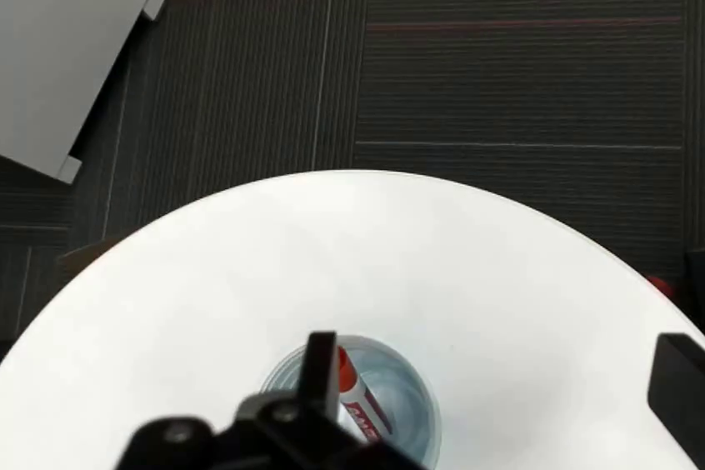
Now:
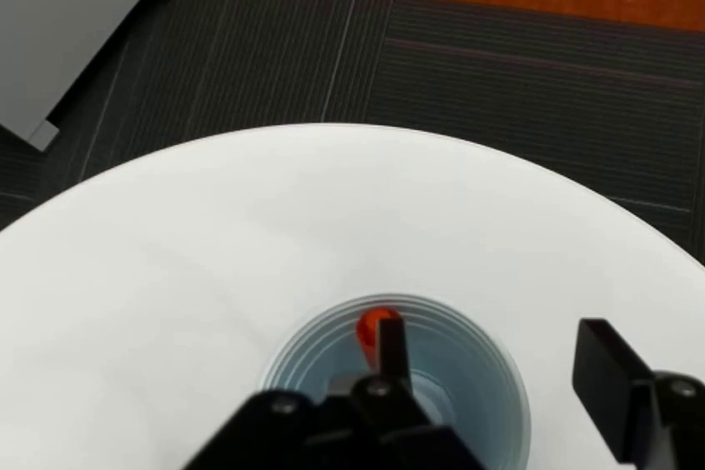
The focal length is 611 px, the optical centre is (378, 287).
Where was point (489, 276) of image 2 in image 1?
[441, 282]
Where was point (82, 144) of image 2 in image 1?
[104, 171]
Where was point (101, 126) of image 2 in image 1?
[118, 152]
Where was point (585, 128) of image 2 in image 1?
[569, 81]
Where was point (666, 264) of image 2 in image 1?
[583, 254]
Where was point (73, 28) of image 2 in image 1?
[78, 68]
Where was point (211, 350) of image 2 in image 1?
[232, 371]
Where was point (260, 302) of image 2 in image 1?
[264, 328]
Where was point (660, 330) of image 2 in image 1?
[582, 309]
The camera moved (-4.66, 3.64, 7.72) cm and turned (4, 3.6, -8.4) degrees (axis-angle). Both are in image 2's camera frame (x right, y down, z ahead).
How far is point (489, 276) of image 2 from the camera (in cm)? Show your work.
Same point in image 1: (441, 282)
Lens distortion: small
Without the rotation = (441, 282) rotated by (-4, -3.6, 8.4) degrees = (400, 331)
Disparity in x = 400 - 489 = -89 px
Pixels from centre = 400 - 378 = 22 px
Depth = (focal length * move right - pixels from centre * move ahead) / disparity = (611 * (-4.66) - 22 * 7.72) / (-89) = (-2847.26 - 169.84) / (-89) = -3017.1 / (-89) = 33.9 cm
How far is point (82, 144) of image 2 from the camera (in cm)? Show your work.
Same point in image 1: (104, 171)
Lens distortion: small
Without the rotation = (104, 171) rotated by (-4, -3.6, 8.4) degrees = (78, 170)
Disparity in y = 170 - 144 = 26 px
Pixels from centre = 170 - 287 = -117 px
Depth = (focal length * move down - pixels from centre * move ahead) / disparity = (611 * 3.64 - (-117) * 7.72) / 26 = (2224.04 - (-903.24)) / 26 = 3127.28 / 26 = 120.3 cm
